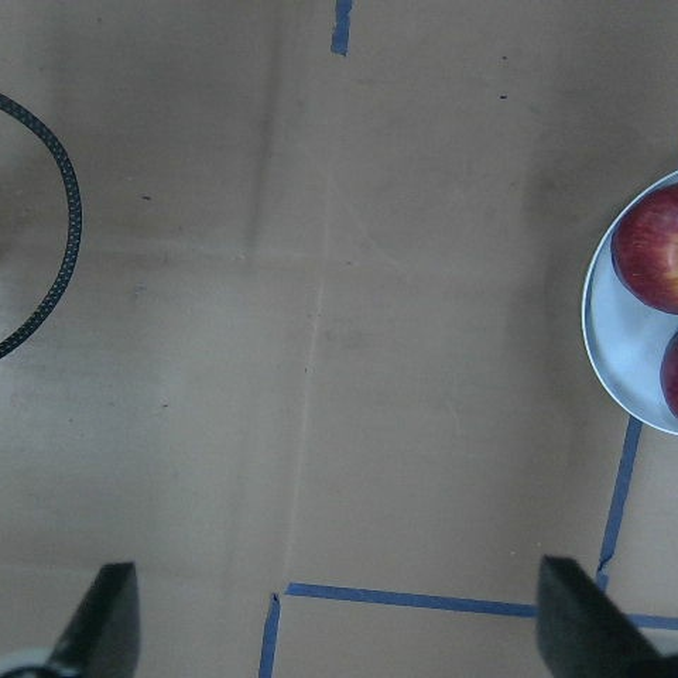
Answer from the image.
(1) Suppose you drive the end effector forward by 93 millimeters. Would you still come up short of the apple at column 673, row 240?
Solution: yes
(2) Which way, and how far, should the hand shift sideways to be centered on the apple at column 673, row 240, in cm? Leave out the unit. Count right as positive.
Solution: 20.8
